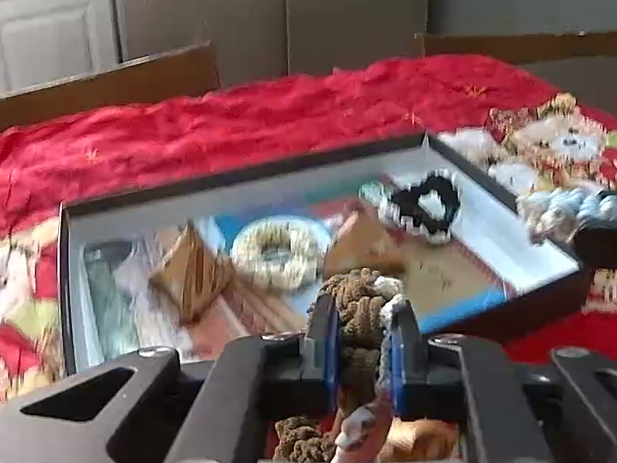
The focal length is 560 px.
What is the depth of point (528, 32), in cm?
143.4
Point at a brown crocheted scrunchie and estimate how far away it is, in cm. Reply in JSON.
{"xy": [359, 300], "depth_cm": 14.5}
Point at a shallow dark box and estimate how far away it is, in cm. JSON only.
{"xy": [248, 179], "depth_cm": 44.2}
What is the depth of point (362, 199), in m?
0.458
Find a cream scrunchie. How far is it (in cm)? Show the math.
Location: (279, 254)
Endpoints: (232, 245), (318, 265)
Apparent span = √((318 − 232)² + (265 − 245)²) = 88 px
Actual span ≈ 6.1 cm
Distance = focal length × actual span / apparent span = 560 × 6.1 / 88 = 38.8 cm
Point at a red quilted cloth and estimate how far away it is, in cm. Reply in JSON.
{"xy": [234, 118], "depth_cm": 61.8}
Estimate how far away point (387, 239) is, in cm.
37.8
